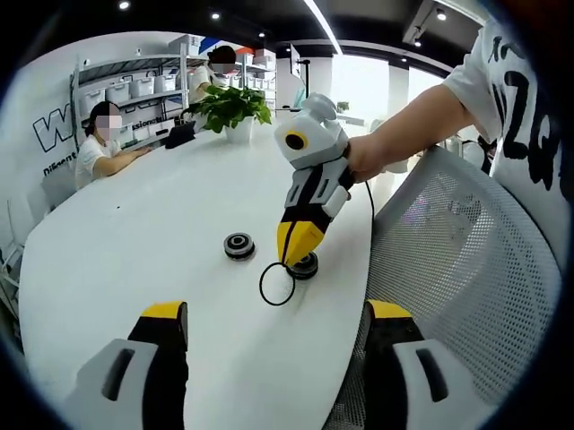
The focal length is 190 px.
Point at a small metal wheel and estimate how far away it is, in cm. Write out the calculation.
Location: (238, 244)
Edge pixels: (224, 246), (254, 246)
Apparent size = 254 - 224 = 30 px
Physical size ≈ 4.2 cm
Depth = focal length · physical size / apparent size = 190 · 4.2 / 30 = 26.6 cm
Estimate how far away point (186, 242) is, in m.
0.286
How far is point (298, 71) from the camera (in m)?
1.684
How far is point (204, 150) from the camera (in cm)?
76.3
